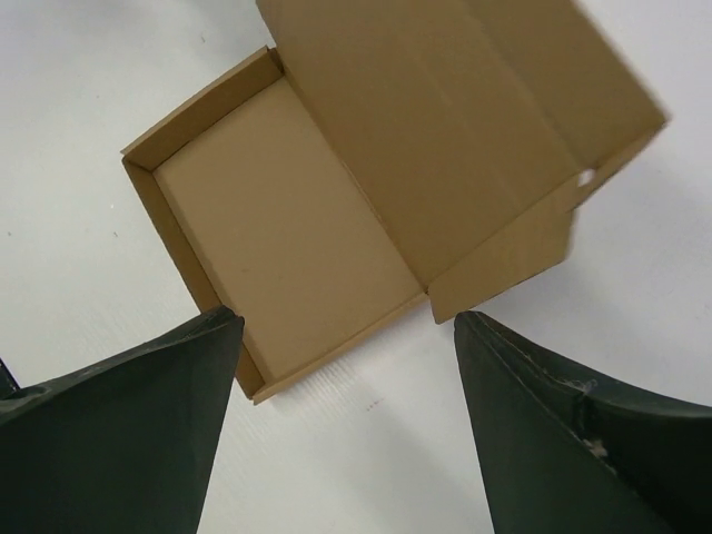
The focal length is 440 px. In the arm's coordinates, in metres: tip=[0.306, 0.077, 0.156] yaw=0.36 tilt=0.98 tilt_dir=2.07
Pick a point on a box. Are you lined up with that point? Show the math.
Box: pixel (332, 219)
Spot straight below the gripper: (388, 313)
Gap right in the image: about -0.043 m
Gap up in the image: about 0.065 m
Image right, in the arm's axes = (cos(yaw), sin(yaw)) = (cos(0.36), sin(0.36)) = (0.936, 0.352)
Image up, in the arm's axes = (-sin(yaw), cos(yaw)) = (-0.352, 0.936)
Move = gap right * image right + gap up * image up = -0.043 * (0.936, 0.352) + 0.065 * (-0.352, 0.936) = (-0.063, 0.046) m
Goal = tip + move = (0.306, 0.077) + (-0.063, 0.046) = (0.243, 0.123) m
Length of the move = sqrt((-0.063)^2 + 0.046^2) = 0.078 m
Lined up (within 0.02 m)? 0.078 >= 0.02, so no
